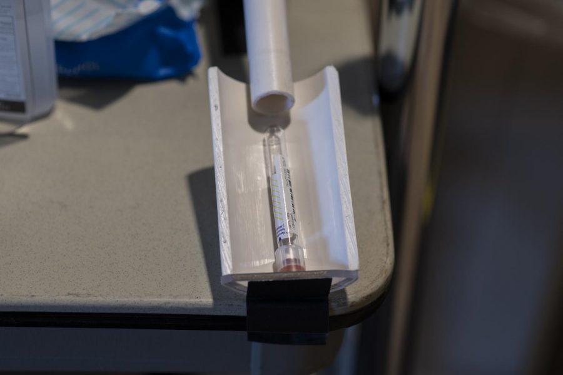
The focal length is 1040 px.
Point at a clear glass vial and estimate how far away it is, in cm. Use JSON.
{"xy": [283, 204], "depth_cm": 64.4}
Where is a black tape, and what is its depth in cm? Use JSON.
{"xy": [288, 311], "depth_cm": 61.0}
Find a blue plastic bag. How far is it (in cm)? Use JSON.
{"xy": [135, 50], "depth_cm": 77.0}
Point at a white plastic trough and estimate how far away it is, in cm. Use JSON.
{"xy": [306, 179], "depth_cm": 66.8}
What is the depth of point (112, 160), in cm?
71.7
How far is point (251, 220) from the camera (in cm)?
64.8
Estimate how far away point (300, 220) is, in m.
0.653
